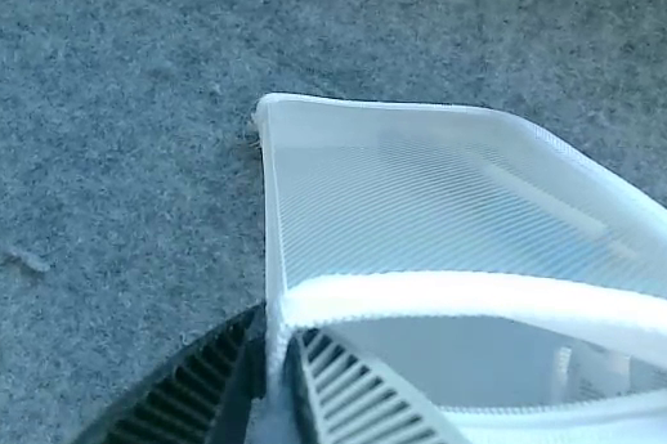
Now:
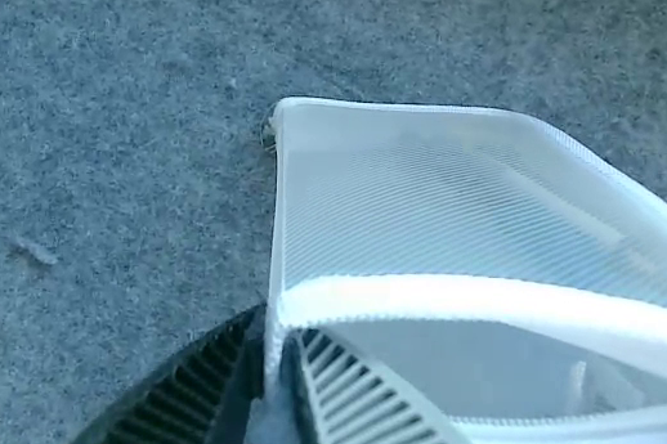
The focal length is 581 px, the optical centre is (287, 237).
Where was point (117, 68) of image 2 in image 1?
[103, 77]
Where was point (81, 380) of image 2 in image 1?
[77, 384]
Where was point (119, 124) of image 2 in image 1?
[106, 131]
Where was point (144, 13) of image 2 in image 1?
[128, 22]
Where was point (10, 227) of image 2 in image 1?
[3, 236]
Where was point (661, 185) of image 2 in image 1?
[638, 176]
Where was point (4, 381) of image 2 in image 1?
[1, 388]
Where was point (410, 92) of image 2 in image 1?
[390, 91]
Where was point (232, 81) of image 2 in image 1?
[216, 87]
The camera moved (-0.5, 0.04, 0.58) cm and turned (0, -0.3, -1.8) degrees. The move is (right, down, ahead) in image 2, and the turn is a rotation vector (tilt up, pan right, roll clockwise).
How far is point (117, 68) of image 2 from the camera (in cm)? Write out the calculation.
Match in image 1: (103, 77)
Lens distortion: small
Corrected for the turn = (103, 77) rotated by (0, 0.3, 1.8) degrees = (111, 72)
Parallax in x = 111 − 117 = -6 px, too small to triangulate
Depth by eye ≈ 31.7 cm
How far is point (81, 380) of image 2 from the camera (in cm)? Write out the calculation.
Match in image 1: (77, 384)
Lens distortion: small
Corrected for the turn = (77, 384) rotated by (0, 0.3, 1.8) degrees = (76, 377)
Parallax in x = 76 − 81 = -5 px, too small to triangulate
Depth by eye ≈ 29.6 cm
